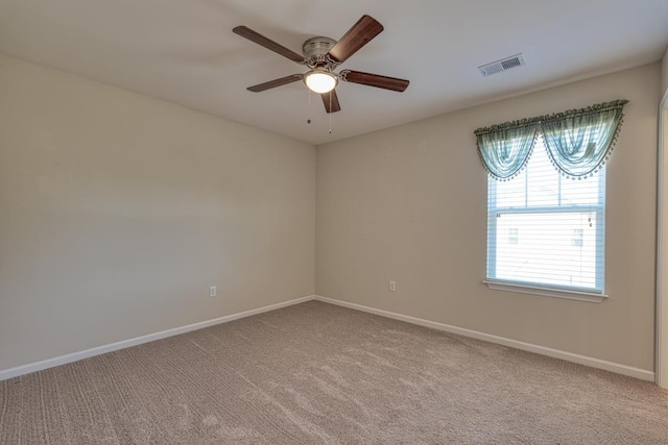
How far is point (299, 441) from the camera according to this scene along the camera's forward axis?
1702 millimetres

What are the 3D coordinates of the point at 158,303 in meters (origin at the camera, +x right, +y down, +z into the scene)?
(-1.83, 0.85, 3.13)

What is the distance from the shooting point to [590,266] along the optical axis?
257 cm

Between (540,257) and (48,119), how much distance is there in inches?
177

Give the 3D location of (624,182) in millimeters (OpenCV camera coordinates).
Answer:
(2364, -323, 2445)

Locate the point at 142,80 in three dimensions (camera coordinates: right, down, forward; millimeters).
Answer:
(-1736, -1287, 2727)

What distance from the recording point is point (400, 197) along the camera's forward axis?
3.84 metres

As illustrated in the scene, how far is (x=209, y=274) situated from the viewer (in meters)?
3.54

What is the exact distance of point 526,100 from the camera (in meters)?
2.91

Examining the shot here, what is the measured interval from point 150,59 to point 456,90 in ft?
8.71

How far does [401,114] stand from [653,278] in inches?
105

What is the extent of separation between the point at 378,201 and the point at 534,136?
1863 mm

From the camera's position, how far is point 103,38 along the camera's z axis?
2.11 meters

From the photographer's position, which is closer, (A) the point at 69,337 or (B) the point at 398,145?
(A) the point at 69,337

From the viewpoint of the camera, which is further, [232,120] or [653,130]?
[232,120]

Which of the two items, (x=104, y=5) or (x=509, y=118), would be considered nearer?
(x=104, y=5)

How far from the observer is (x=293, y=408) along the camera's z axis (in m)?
2.00

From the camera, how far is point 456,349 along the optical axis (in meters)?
2.92

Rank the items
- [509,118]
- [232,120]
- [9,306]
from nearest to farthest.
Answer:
1. [9,306]
2. [509,118]
3. [232,120]

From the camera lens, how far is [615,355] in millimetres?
2475

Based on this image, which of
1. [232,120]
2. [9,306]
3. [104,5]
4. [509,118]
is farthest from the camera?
[232,120]

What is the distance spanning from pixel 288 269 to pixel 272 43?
3.25 meters

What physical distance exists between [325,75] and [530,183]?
223 centimetres
